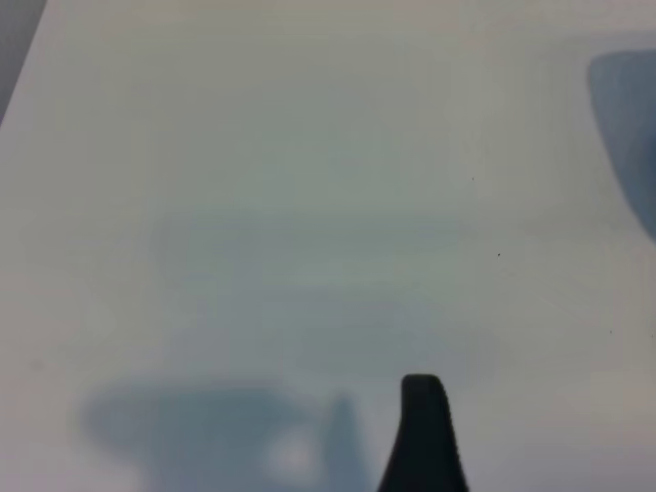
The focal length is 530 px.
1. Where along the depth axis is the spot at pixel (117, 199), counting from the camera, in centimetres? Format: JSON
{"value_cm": 29}
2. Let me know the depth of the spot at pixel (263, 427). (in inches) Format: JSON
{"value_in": 9}
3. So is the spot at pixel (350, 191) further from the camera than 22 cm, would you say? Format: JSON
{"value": true}
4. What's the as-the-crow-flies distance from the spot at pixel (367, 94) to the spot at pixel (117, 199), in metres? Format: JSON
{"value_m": 0.16}
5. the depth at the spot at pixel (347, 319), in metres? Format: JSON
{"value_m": 0.26}
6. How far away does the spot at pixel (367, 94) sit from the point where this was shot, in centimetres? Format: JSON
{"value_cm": 33}
